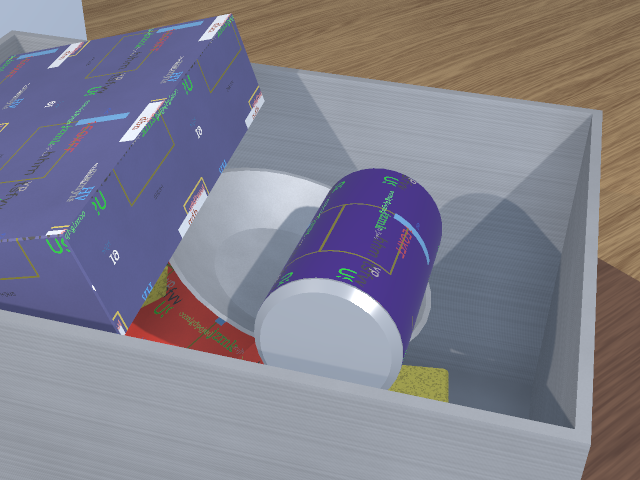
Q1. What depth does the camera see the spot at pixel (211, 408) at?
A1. ~35.1 centimeters

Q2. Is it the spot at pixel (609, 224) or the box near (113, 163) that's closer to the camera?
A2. The box near (113, 163)

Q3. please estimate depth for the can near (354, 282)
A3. ~36.8 centimeters

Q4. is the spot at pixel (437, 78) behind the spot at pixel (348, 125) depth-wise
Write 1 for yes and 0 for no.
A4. 1

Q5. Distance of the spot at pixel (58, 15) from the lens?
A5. ~234.5 centimeters

